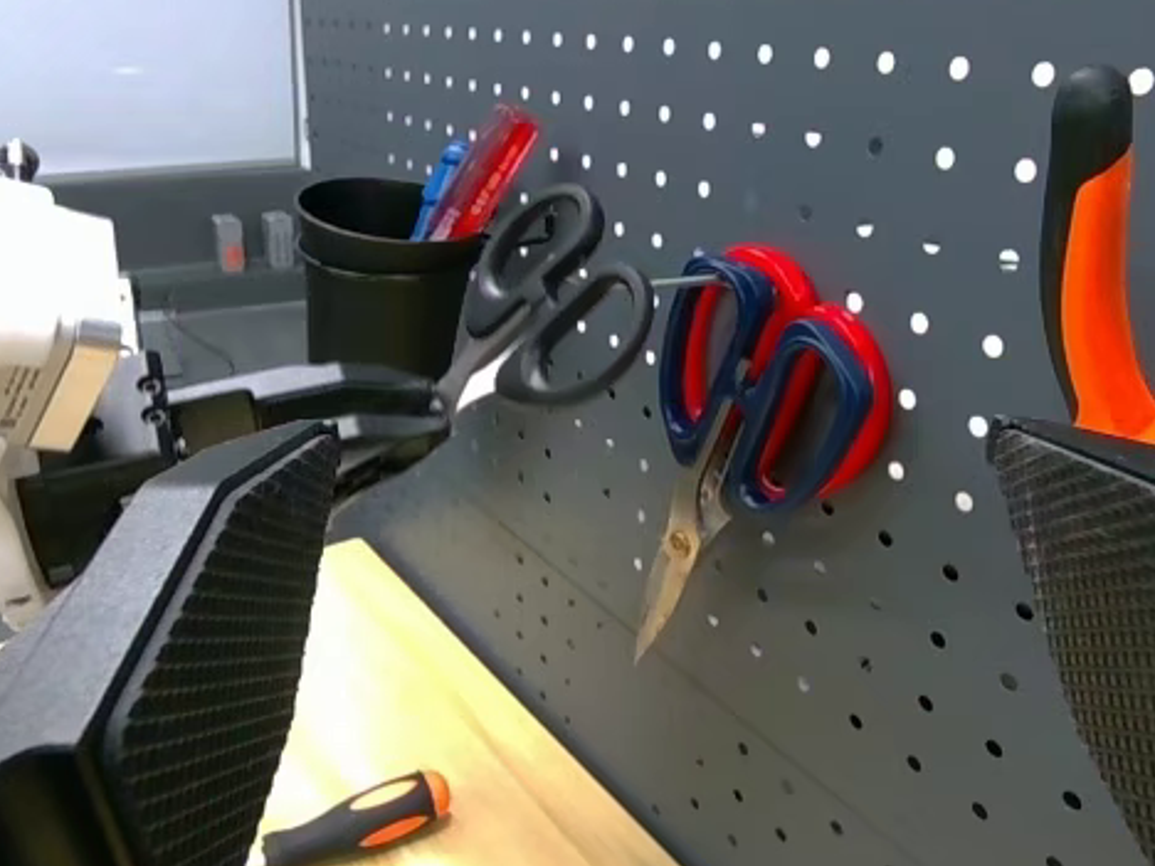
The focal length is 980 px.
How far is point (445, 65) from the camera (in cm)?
47.6
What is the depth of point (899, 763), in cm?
31.2
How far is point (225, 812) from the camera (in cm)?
7.3
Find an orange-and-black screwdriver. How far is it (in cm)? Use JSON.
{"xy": [359, 827], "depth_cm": 43.4}
